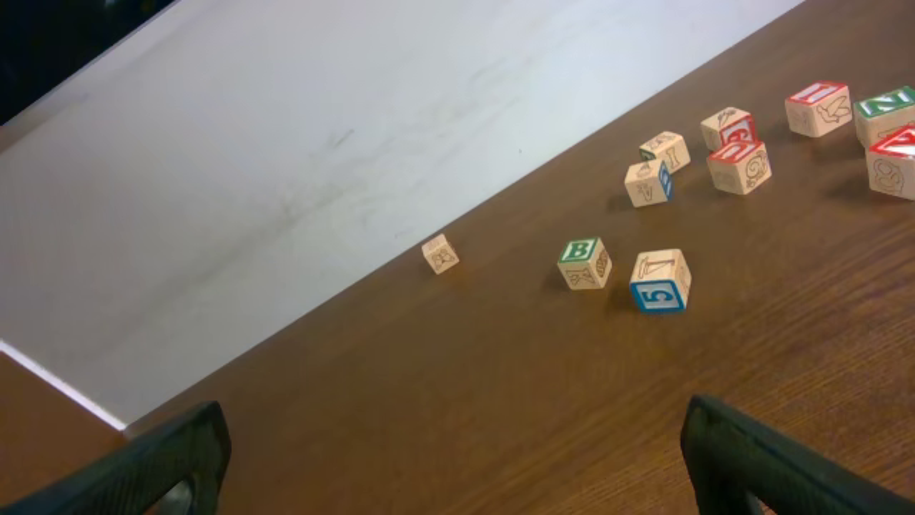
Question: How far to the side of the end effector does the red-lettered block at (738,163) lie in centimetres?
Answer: 21.8 cm to the right.

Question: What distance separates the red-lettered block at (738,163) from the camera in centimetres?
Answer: 35.8 cm.

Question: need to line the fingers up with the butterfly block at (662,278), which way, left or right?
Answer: Right.

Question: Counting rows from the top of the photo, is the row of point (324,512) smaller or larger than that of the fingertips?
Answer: Larger.

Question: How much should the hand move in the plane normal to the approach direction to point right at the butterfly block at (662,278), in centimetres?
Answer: 13.5 cm to the right, 7.3 cm down.

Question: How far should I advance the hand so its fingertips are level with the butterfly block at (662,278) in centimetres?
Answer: 19.7 cm.

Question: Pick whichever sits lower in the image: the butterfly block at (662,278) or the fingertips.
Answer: The fingertips.

